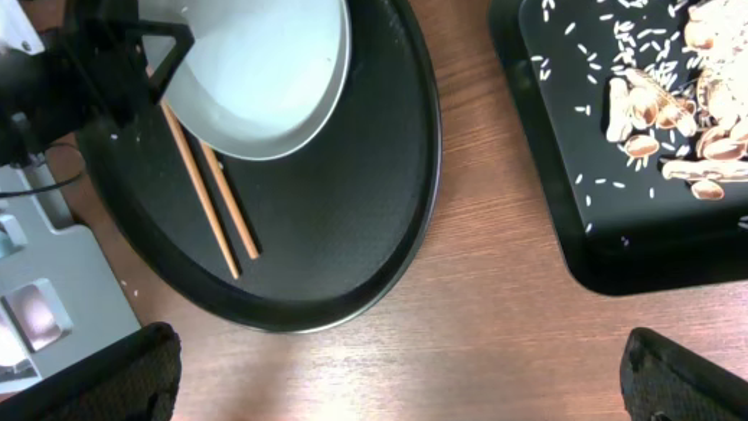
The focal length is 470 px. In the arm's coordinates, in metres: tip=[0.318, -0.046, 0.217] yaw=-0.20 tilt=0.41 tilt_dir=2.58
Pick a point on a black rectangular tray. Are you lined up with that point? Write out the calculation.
Black rectangular tray: at (650, 240)
Going straight down, the gripper lands at: (530, 148)
Error right in the image: about 0.073 m
Error up in the image: about -0.055 m
Image right, in the arm's axes = (cos(yaw), sin(yaw)) = (cos(-0.20), sin(-0.20)) = (0.980, -0.199)
Image up, in the arm's axes = (-sin(yaw), cos(yaw)) = (0.199, 0.980)
Move = error right * image right + error up * image up = 0.073 * (0.980, -0.199) + (-0.055) * (0.199, 0.980) = (0.061, -0.068) m
New position = tip + move = (0.318, -0.046) + (0.061, -0.068) = (0.379, -0.114) m
Length of the move = sqrt(0.061^2 + (-0.068)^2) = 0.091 m
Lined up (within 0.02 m)? 0.091 >= 0.02, so no
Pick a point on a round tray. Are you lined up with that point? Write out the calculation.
Round tray: at (336, 201)
Going straight down, the gripper lands at: (530, 148)
Error right in the image: about -0.145 m
Error up in the image: about -0.059 m
Image right, in the arm's axes = (cos(yaw), sin(yaw)) = (cos(-0.20), sin(-0.20)) = (0.980, -0.199)
Image up, in the arm's axes = (-sin(yaw), cos(yaw)) = (0.199, 0.980)
Move = error right * image right + error up * image up = -0.145 * (0.980, -0.199) + (-0.059) * (0.199, 0.980) = (-0.154, -0.029) m
New position = tip + move = (0.318, -0.046) + (-0.154, -0.029) = (0.164, -0.075) m
Length of the move = sqrt((-0.154)^2 + (-0.029)^2) = 0.157 m
Lined up (within 0.02 m)? 0.157 >= 0.02, so no
